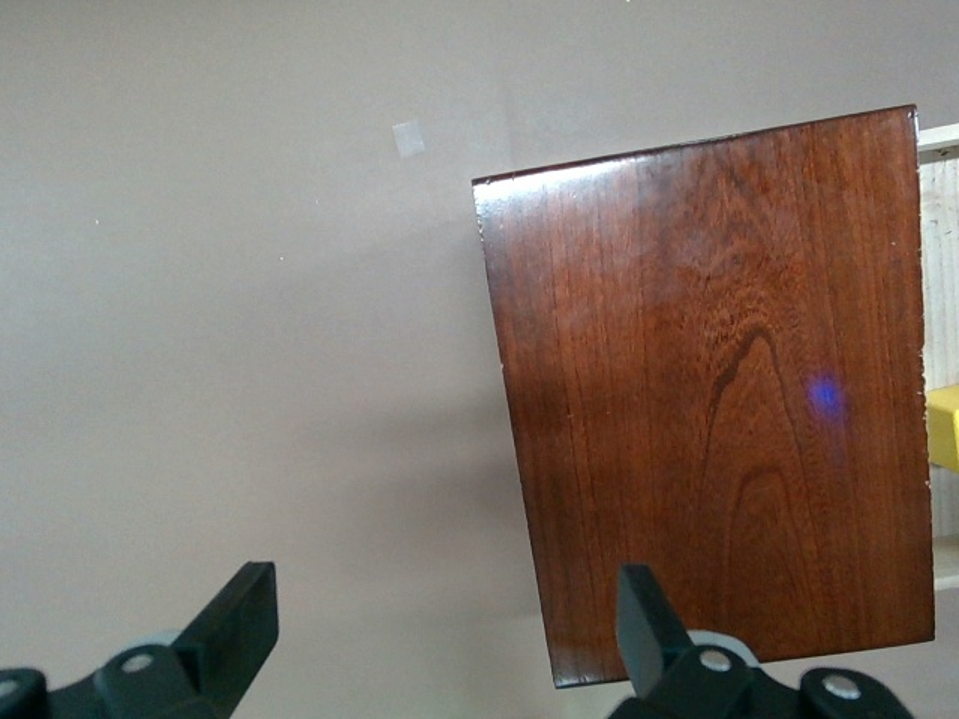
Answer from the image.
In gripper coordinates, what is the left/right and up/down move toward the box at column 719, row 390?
right by 6.1 inches, up by 1.2 inches

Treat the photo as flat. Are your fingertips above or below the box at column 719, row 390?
below

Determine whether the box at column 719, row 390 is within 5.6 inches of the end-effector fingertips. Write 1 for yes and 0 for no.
0

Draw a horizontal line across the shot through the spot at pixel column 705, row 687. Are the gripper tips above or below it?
above

